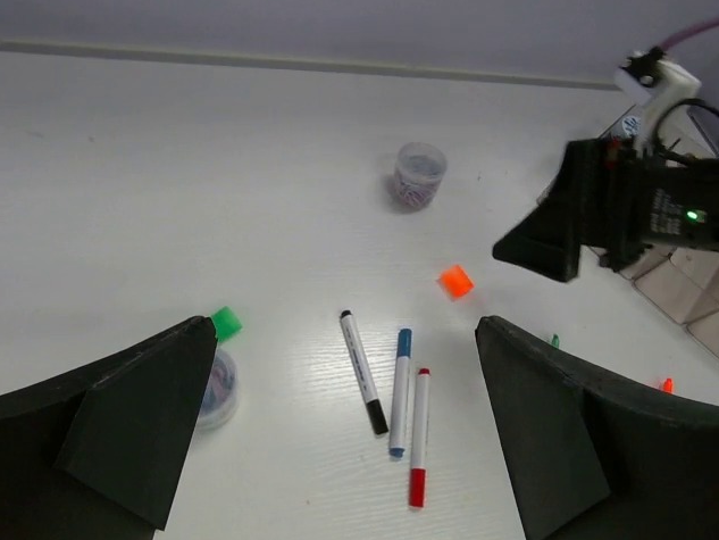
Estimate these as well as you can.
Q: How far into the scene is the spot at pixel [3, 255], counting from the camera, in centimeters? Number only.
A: 41.0
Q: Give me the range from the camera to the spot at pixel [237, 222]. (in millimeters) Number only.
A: 478
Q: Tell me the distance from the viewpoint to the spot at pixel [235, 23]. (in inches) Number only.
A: 23.3
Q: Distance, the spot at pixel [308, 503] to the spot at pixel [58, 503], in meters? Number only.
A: 0.323
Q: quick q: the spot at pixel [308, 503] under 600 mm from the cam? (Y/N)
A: Y
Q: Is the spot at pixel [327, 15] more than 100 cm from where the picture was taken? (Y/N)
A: N
